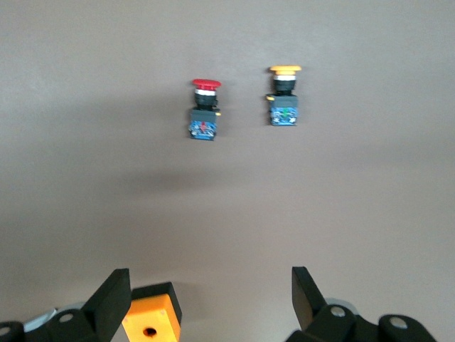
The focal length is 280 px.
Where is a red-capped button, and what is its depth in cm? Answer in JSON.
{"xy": [204, 85], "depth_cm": 34.4}
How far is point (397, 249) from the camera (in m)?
0.47
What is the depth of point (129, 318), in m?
0.41
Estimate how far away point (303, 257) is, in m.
0.47
